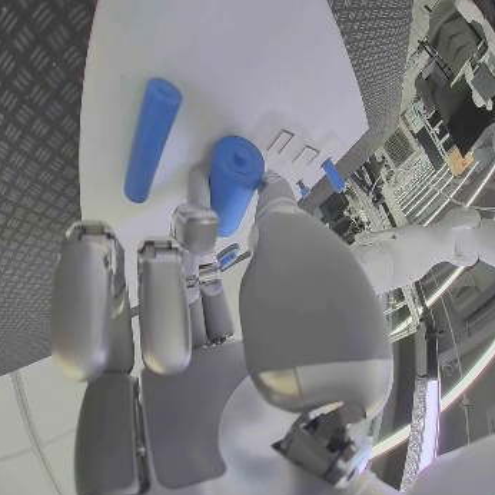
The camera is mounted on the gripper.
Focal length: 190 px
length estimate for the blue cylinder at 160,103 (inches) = 2.0
